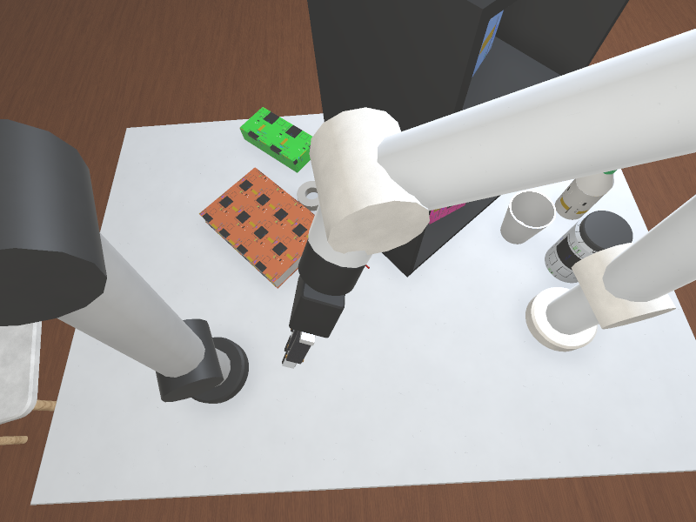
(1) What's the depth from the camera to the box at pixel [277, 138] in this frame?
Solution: around 86 cm
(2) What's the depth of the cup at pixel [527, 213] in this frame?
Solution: around 75 cm
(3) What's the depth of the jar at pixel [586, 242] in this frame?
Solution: around 61 cm
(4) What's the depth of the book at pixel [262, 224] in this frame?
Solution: around 77 cm
